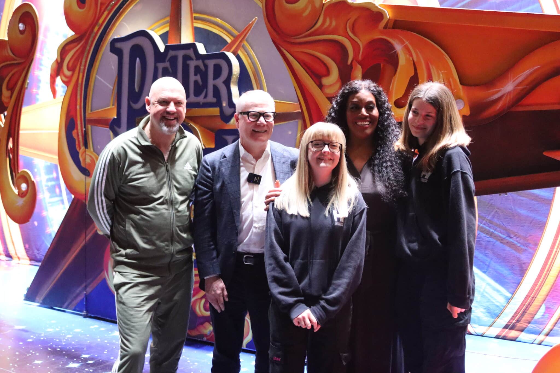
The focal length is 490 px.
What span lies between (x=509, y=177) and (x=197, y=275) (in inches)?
93.8

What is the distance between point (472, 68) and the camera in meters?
2.91

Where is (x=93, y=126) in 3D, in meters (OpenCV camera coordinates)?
(-1.60, -0.52, 4.20)

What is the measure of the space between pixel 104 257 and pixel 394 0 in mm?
3108

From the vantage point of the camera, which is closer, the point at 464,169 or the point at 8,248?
the point at 464,169

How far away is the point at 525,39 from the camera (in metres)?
2.82

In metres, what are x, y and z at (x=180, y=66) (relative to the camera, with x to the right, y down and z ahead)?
(-0.76, -0.92, 3.72)

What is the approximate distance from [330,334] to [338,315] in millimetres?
85

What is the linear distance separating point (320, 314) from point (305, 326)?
3.1 inches

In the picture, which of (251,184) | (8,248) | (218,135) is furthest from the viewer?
(8,248)

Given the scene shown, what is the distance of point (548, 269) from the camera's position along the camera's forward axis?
2.96 meters

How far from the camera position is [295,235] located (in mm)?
2127

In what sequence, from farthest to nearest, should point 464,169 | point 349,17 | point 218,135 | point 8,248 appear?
point 8,248 → point 218,135 → point 349,17 → point 464,169

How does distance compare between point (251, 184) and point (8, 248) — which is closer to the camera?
point (251, 184)

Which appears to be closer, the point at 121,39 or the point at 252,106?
the point at 252,106

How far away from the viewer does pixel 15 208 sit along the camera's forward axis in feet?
16.7

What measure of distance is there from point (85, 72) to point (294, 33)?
6.58ft

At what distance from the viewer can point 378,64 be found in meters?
3.06

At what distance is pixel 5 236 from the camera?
5.34 m

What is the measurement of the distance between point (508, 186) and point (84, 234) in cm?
345

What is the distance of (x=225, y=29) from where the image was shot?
3.58 m

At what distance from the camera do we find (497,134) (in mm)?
2918

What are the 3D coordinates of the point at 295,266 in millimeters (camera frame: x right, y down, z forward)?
(69, 347, 2117)
